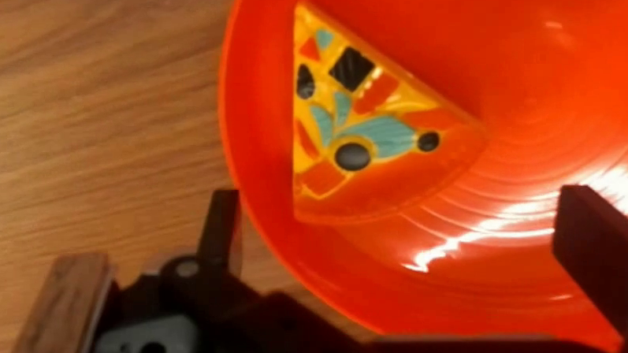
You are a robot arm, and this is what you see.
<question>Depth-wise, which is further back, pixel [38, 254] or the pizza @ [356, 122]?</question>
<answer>Pixel [38, 254]</answer>
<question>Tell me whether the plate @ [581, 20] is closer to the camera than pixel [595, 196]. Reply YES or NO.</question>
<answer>NO</answer>
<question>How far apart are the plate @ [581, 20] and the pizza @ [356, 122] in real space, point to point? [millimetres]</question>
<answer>About 75 millimetres</answer>
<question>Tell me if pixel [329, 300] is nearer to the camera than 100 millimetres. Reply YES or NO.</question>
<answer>NO</answer>
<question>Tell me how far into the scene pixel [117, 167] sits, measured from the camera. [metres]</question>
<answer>About 0.216 metres</answer>
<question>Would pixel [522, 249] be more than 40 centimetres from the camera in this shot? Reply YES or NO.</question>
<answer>NO</answer>
